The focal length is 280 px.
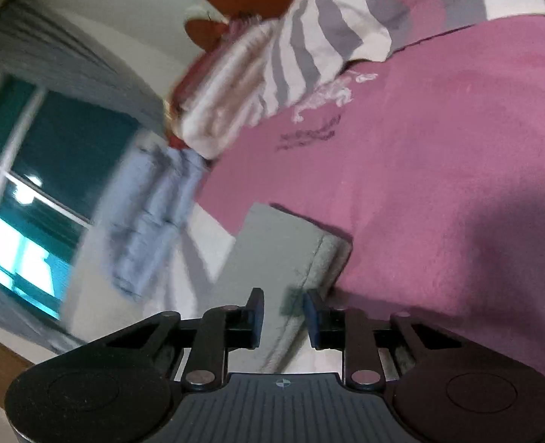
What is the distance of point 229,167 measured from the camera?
63.1 cm

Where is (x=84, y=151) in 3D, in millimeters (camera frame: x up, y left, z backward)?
(468, 1246, -1508)

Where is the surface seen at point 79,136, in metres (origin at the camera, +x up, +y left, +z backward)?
(0.569, 1.289, -1.480)

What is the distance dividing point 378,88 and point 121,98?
1.685m

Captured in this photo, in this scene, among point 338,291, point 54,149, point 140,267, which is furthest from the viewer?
point 54,149

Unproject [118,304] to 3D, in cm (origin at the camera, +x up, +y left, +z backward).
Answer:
(-55.0, 104.2, -162.7)

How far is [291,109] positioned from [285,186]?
0.206 m

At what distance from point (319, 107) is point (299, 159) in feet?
0.288

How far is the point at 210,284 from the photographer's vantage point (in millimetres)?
385

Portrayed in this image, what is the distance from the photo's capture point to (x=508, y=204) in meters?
0.093

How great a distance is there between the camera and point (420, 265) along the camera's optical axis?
127 mm

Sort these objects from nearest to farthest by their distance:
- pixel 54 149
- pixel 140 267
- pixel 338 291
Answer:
1. pixel 338 291
2. pixel 140 267
3. pixel 54 149

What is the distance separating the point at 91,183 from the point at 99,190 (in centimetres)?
7.4

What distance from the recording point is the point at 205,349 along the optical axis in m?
0.068

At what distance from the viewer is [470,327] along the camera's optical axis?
8.9cm

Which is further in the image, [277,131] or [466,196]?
[277,131]

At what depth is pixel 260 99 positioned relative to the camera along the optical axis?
0.599 metres

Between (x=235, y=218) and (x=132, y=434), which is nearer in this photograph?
(x=132, y=434)

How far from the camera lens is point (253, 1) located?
724mm

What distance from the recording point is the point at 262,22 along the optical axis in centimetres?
77.2

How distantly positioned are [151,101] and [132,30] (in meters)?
0.542

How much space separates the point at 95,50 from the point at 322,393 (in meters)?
2.089
